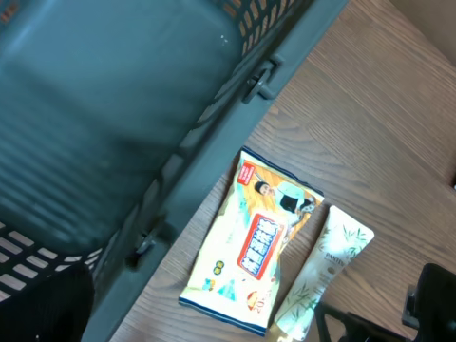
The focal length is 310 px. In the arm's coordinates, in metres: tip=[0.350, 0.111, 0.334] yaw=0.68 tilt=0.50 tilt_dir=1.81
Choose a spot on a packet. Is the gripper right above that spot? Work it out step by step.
Packet: at (270, 203)
Where the gripper would land: (192, 194)
Gap right in the picture ≈ 0.098 m
Gap up in the picture ≈ -0.010 m
Picture right, in the arm's axes = (cos(yaw), sin(yaw)) = (cos(0.68), sin(0.68)) = (0.778, 0.629)
Picture up, in the arm's axes = (-sin(yaw), cos(yaw)) = (-0.629, 0.778)
Move = gap right × picture right + gap up × picture up = 0.098 × (0.778, 0.629) + (-0.010) × (-0.629, 0.778) = (0.083, 0.054) m
Goal = tip + move = (0.350, 0.111) + (0.083, 0.054) = (0.433, 0.165) m
Length of the move = √(0.083² + 0.054²) = 0.099 m
Lined up (within 0.02 m)? 0.099 ≥ 0.02, so no
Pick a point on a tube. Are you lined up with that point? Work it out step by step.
Tube: at (346, 237)
Where the gripper would land: (192, 194)
Gap right in the picture ≈ 0.214 m
Gap up in the picture ≈ -0.060 m
Picture right, in the arm's axes = (cos(yaw), sin(yaw)) = (cos(0.68), sin(0.68)) = (0.778, 0.629)
Picture up, in the arm's axes = (-sin(yaw), cos(yaw)) = (-0.629, 0.778)
Move = gap right × picture right + gap up × picture up = 0.214 × (0.778, 0.629) + (-0.060) × (-0.629, 0.778) = (0.204, 0.088) m
Goal = tip + move = (0.350, 0.111) + (0.204, 0.088) = (0.554, 0.199) m
Length of the move = √(0.204² + 0.088²) = 0.222 m
Lined up (within 0.02 m)? 0.222 ≥ 0.02, so no
